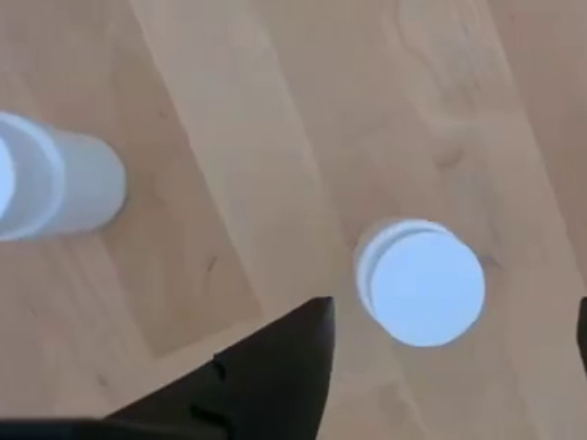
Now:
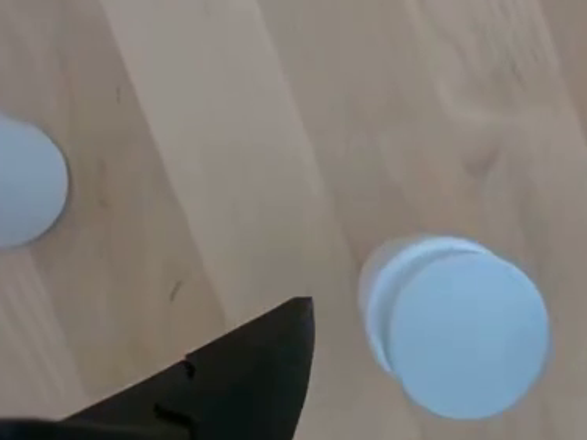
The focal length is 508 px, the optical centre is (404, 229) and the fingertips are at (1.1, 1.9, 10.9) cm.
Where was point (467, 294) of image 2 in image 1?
[425, 262]
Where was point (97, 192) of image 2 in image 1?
[149, 189]
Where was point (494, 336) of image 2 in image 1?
[444, 290]
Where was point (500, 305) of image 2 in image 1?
[448, 269]
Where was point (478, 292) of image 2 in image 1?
[432, 261]
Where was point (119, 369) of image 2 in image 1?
[170, 327]
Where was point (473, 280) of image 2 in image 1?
[429, 252]
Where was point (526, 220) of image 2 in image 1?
[486, 205]
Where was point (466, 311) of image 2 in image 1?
[424, 273]
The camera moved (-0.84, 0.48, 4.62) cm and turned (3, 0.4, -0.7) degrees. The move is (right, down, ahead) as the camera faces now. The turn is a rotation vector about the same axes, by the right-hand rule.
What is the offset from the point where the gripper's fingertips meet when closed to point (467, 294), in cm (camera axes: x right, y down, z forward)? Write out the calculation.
In image 1: (425, 262)
Lens distortion: small
With the camera's turn undone = (425, 262) rotated by (-3, -0.4, 0.7) degrees = (421, 289)
Disparity in x = 421 - 467 = -46 px
Pixels from centre = 421 - 404 = 17 px
Depth = (focal length * move right - pixels from centre * move ahead) / disparity = (508 * (-0.84) - 17 * 4.62) / (-46) = (-426.72 - 78.54) / (-46) = -505.26 / (-46) = 11.0 cm
Right of the camera = (x - centre x) * depth / focal length = (467 - 404) * 11.0 / 508 = 1.4 cm
Down from the camera = (y - centre y) * depth / focal length = (294 - 229) * 11.0 / 508 = 1.4 cm
From the fingertips = (right, down, depth) - fingertips = (1.4, 1.4, 11.0) - (1.1, 1.9, 10.9) = (0.3, -0.5, 0.1) cm
If I closed now, would that point be between the fingertips? yes
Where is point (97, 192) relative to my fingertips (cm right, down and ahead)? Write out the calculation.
In image 1: (149, 189)
Lens distortion: small
With the camera's turn undone = (149, 189) rotated by (-3, -0.4, 0.7) degrees = (146, 212)
Disparity in x = 146 - 97 = 49 px
Pixels from centre = 146 - 404 = -258 px
Depth = (focal length * move right - pixels from centre * move ahead) / disparity = (508 * (-0.84) - (-258) * 4.62) / 49 = (-426.72 - (-1191.96)) / 49 = 765.24 / 49 = 15.6 cm
Right of the camera = (x - centre x) * depth / focal length = (97 - 404) * 15.6 / 508 = -9.4 cm
Down from the camera = (y - centre y) * depth / focal length = (192 - 229) * 15.6 / 508 = -1.1 cm
From the fingertips = (right, down, depth) - fingertips = (-9.4, -1.1, 15.6) - (1.1, 1.9, 10.9) = (-10.5, -3.0, 4.7) cm
If I closed now, would that point be between the fingertips? no
